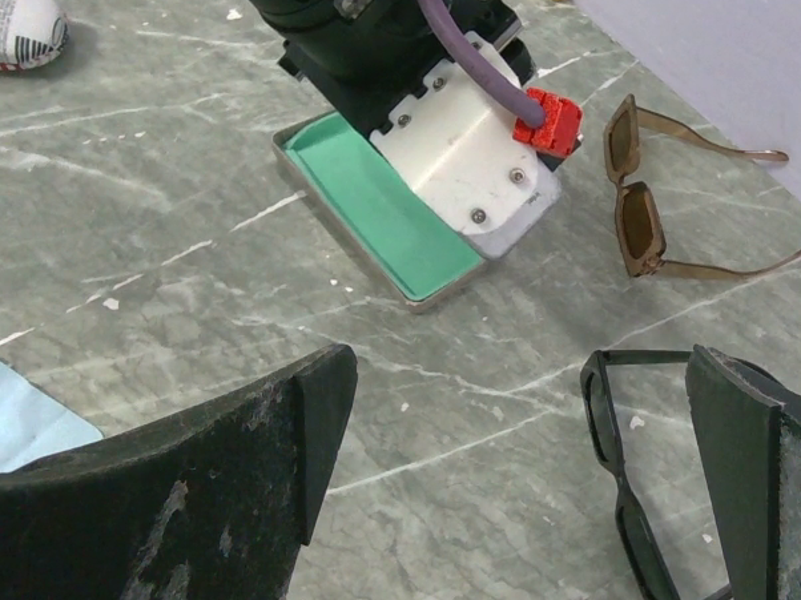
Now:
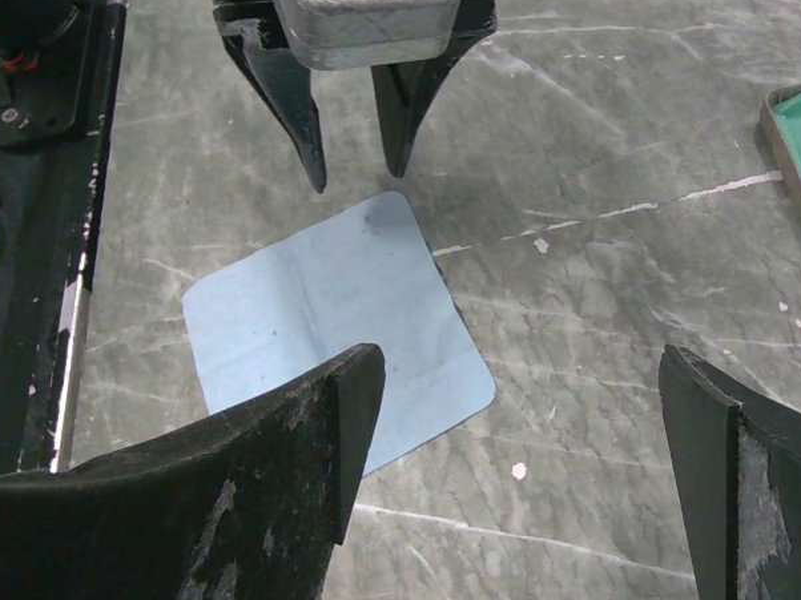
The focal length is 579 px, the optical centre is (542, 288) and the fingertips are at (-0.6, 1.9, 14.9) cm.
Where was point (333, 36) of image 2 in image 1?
out of view
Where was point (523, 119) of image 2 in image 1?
[55, 204]
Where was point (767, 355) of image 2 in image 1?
[332, 319]
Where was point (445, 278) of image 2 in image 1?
[11, 365]
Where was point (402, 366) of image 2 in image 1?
out of view
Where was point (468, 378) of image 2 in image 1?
[69, 439]
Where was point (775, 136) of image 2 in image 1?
[290, 166]
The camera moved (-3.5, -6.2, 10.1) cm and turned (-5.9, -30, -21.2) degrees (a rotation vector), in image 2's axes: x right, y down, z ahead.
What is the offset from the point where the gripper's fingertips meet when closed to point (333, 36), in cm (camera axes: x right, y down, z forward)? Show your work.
Same point in image 1: out of view, so can't triangulate
Depth ≈ 13.7 cm
Right of the camera = (x - centre x) · depth / focal length = (333 - 542) · 13.7 / 579 = -4.9 cm
Down from the camera = (y - centre y) · depth / focal length = (36 - 288) · 13.7 / 579 = -6.0 cm
From the fingertips = (right, down, depth) - fingertips = (-4.9, -6.0, 13.7) - (-0.6, 1.9, 14.9) = (-4.3, -7.9, -1.2) cm
Would closing now pinch that exact spot? no
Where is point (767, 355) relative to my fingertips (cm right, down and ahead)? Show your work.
Same point in image 1: (332, 319)
Lens distortion: small
Without the rotation = (332, 319) rotated by (5.9, 30, 21.2) degrees = (652, 240)
Disparity in x = 652 - 767 = -115 px
Pixels from centre = 652 - 542 = 110 px
Depth = (focal length · move right - pixels from centre · move ahead) / disparity = (579 · (-3.5) - 110 · 10.1) / (-115) = (-2026.5 - 1111) / (-115) = -3137.5 / (-115) = 27.3 cm
Right of the camera = (x - centre x) · depth / focal length = (767 - 542) · 27.3 / 579 = 10.6 cm
Down from the camera = (y - centre y) · depth / focal length = (355 - 288) · 27.3 / 579 = 3.2 cm
From the fingertips = (right, down, depth) - fingertips = (10.6, 3.2, 27.3) - (-0.6, 1.9, 14.9) = (11.2, 1.3, 12.4) cm
Would closing now pinch that exact spot? no
